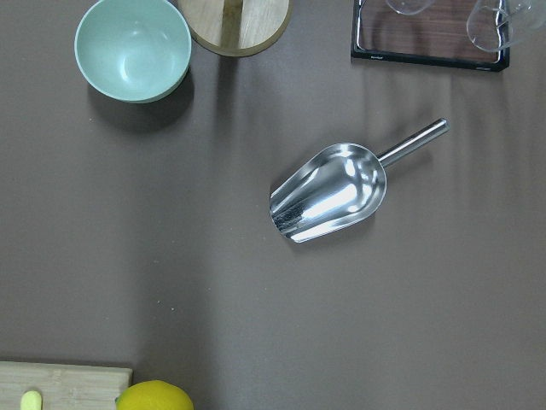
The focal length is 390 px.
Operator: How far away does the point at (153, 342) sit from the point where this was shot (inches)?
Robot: 19.0
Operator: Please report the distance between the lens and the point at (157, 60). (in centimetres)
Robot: 50.5
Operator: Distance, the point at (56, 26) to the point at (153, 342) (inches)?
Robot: 16.7
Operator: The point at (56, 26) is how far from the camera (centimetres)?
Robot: 51.1
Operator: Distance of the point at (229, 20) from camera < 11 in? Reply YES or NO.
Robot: NO
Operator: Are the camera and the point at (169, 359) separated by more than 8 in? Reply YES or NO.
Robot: YES
